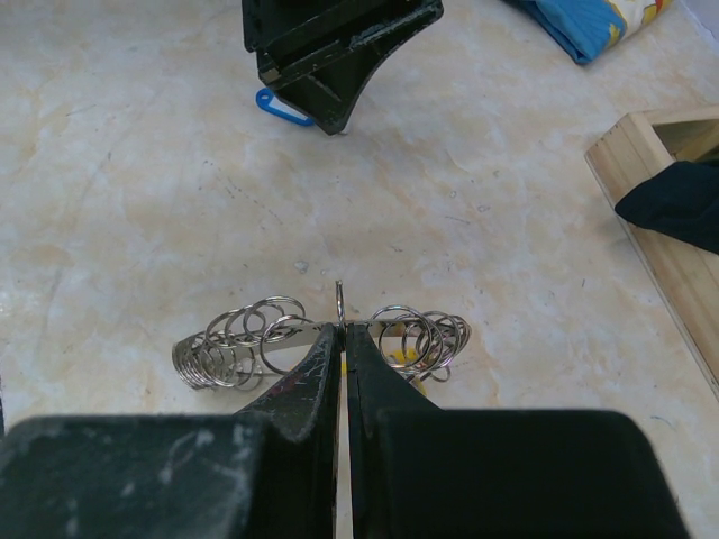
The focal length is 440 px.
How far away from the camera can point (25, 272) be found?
0.783ft

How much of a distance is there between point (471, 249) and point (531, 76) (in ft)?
0.678

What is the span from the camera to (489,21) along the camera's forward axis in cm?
42.4

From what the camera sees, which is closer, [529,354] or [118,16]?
[529,354]

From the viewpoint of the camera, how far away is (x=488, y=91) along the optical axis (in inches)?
15.06

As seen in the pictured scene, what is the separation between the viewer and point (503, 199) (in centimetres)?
33.7

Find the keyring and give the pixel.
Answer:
[230,349]

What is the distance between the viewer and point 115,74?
0.995ft

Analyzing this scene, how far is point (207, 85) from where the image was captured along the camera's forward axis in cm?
31.7

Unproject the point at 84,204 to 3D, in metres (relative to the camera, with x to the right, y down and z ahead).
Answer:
(-0.165, -0.041, 0.261)

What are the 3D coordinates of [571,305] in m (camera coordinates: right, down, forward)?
(0.150, 0.023, 0.311)

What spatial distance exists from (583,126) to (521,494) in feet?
1.408

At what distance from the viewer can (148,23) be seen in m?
0.329

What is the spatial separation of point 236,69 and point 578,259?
0.295m

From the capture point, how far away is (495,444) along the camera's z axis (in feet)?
0.134

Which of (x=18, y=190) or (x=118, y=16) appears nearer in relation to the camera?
(x=18, y=190)

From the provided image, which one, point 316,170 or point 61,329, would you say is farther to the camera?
point 316,170

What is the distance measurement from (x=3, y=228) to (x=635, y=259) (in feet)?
1.405
